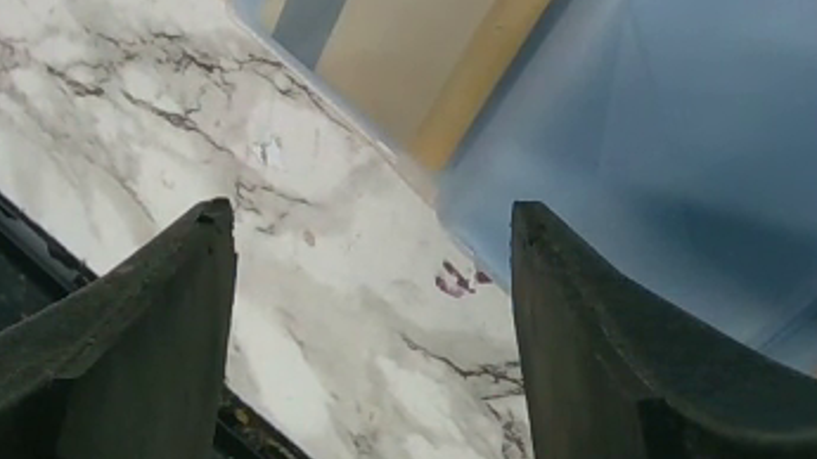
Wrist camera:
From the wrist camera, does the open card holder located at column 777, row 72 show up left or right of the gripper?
Right.
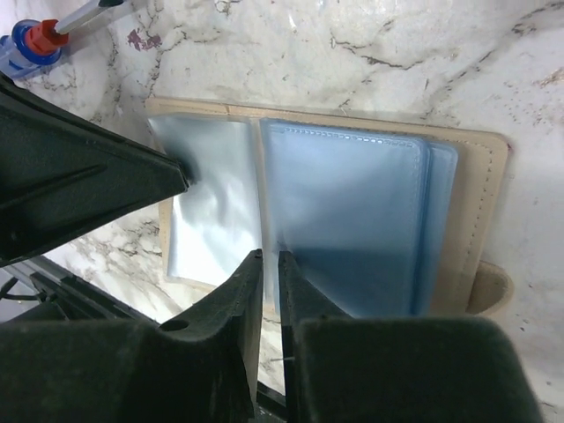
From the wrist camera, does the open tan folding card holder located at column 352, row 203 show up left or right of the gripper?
Right.
